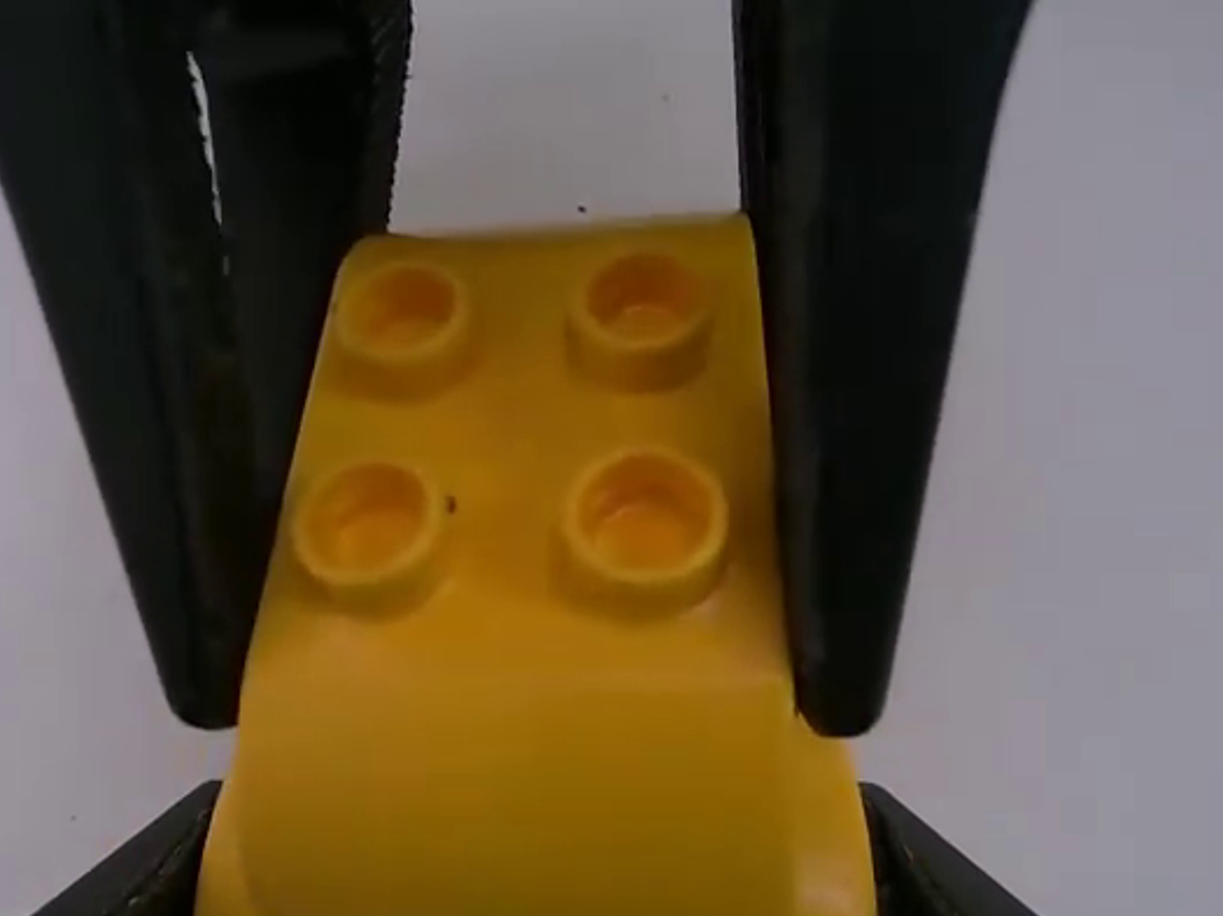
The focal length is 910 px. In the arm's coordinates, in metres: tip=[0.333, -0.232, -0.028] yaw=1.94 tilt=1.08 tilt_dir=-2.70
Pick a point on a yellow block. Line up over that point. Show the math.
Yellow block: pixel (529, 772)
Spot straight below the gripper: (525, 837)
Error right in the image: about 0.006 m
Error up in the image: about -0.008 m, after correcting for the viewing angle (in raw pixels, the point is above the landing spot)
Image right, in the arm's axes = (cos(yaw), sin(yaw)) = (cos(1.94), sin(1.94)) = (-0.361, 0.933)
Image up, in the arm's axes = (-sin(yaw), cos(yaw)) = (-0.933, -0.361)
Move = error right * image right + error up * image up = 0.006 * (-0.361, 0.933) + (-0.008) * (-0.933, -0.361) = (0.005, 0.008) m
Goal = tip + move = (0.333, -0.232) + (0.005, 0.008) = (0.338, -0.224) m
Length of the move = sqrt(0.005^2 + 0.008^2) = 0.009 m
Already lined up (within 0.02 m)? 0.009 < 0.02, so yes
